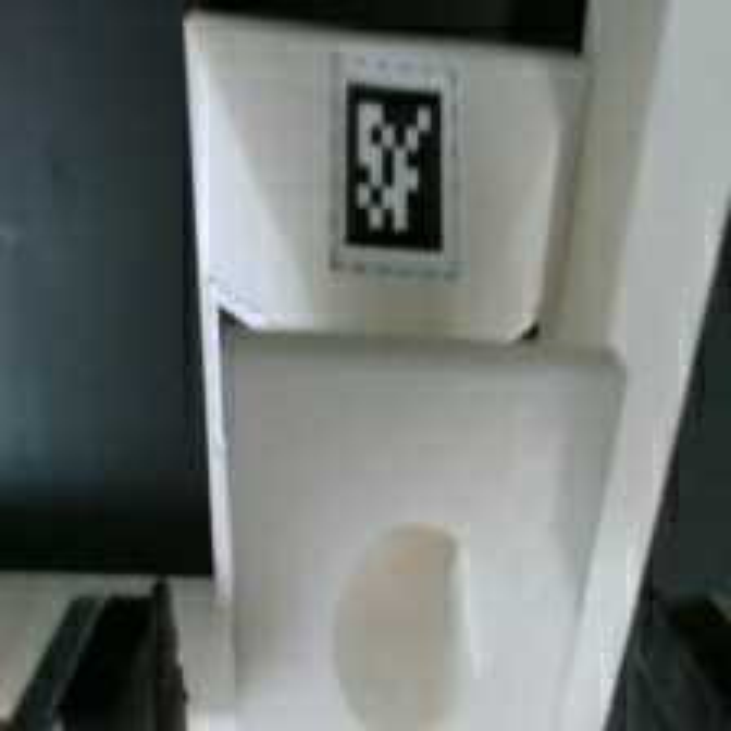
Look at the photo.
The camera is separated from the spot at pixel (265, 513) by 7.9 cm.
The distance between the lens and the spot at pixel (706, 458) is 15.6 cm.
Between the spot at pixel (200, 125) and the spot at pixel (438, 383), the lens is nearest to the spot at pixel (438, 383).
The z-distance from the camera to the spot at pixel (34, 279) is 12.4 cm.
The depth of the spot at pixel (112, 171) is 11.9 cm.
